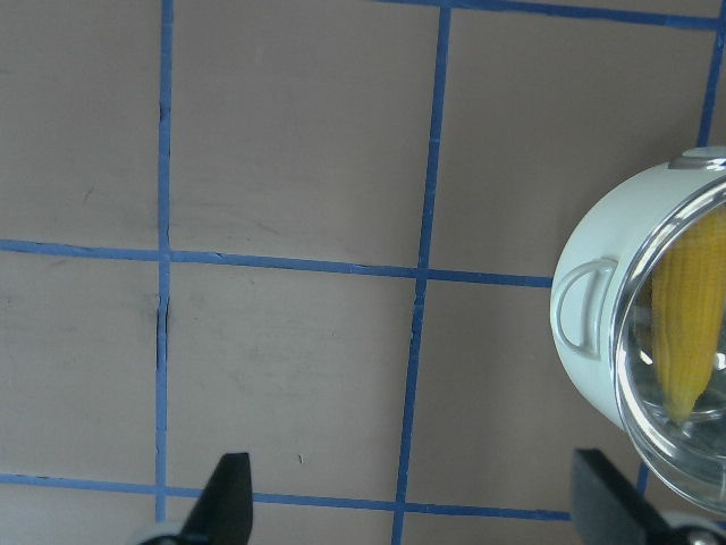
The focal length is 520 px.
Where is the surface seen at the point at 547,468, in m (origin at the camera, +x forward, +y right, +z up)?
(0.520, 0.178, -0.195)

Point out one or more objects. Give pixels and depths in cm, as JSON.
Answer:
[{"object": "pot", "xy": [590, 296], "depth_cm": 38.3}, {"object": "corn", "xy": [686, 328], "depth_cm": 40.9}]

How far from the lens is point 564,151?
1.546 ft

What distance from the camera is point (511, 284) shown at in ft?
1.61

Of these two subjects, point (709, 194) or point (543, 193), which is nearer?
point (709, 194)

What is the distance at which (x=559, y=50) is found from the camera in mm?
458

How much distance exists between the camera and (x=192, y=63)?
459 mm

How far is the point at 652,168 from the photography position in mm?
440

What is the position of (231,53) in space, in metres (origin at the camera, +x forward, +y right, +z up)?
(0.458, -0.119, 0.190)

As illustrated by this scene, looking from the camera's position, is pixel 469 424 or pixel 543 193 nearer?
pixel 543 193

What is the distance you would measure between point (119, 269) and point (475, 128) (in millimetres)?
351

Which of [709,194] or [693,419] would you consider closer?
[709,194]

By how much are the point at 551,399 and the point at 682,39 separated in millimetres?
345

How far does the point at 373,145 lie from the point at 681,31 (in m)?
0.29

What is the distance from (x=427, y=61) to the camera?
459 millimetres

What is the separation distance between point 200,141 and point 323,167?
4.44 inches

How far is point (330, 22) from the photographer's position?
0.45m

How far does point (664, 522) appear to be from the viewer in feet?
0.37
